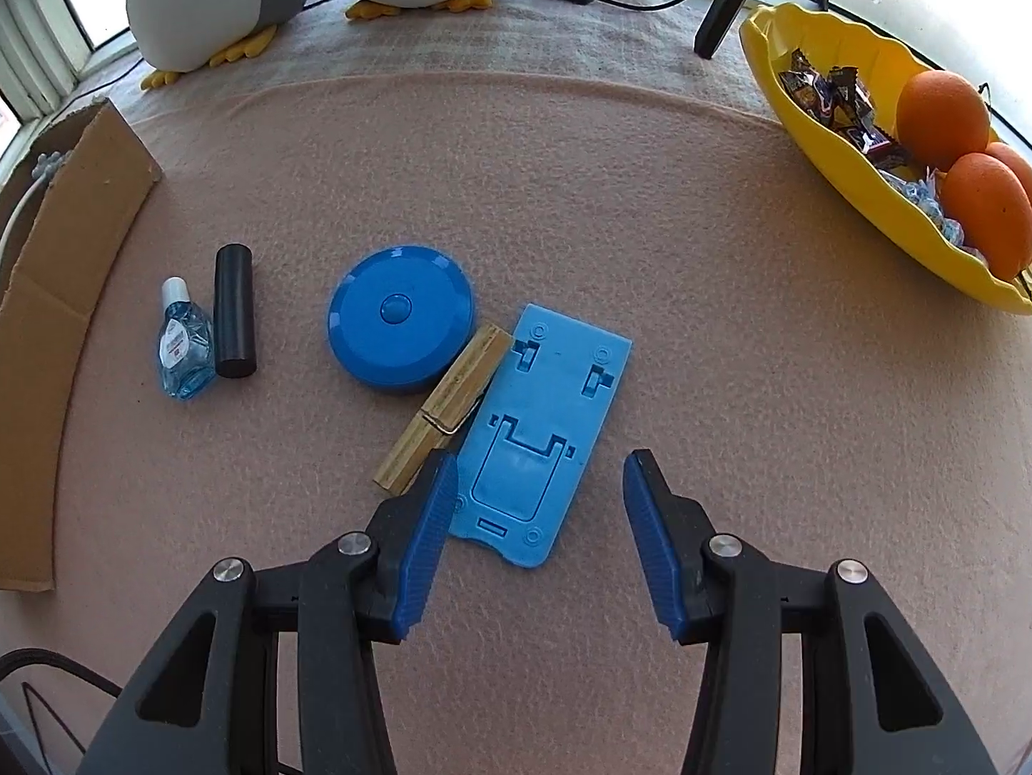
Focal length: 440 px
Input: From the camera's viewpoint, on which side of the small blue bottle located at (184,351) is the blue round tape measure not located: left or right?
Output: Left
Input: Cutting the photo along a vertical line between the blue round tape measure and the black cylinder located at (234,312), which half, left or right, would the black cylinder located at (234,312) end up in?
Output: Left
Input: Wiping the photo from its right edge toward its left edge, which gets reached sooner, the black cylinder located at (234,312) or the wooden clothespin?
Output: The wooden clothespin
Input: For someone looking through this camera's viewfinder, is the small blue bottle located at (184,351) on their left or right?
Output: Left
